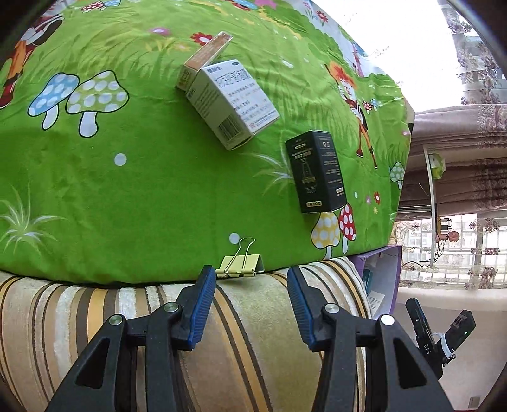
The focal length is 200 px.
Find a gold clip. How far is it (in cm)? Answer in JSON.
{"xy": [238, 265], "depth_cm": 14.2}
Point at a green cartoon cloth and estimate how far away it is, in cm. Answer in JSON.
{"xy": [118, 185], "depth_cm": 11.5}
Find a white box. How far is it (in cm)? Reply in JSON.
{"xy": [224, 93], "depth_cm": 11.9}
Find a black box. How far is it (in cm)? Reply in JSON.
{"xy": [312, 153], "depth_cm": 17.7}
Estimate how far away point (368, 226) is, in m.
0.31
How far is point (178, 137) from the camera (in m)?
0.14
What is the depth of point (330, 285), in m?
0.18
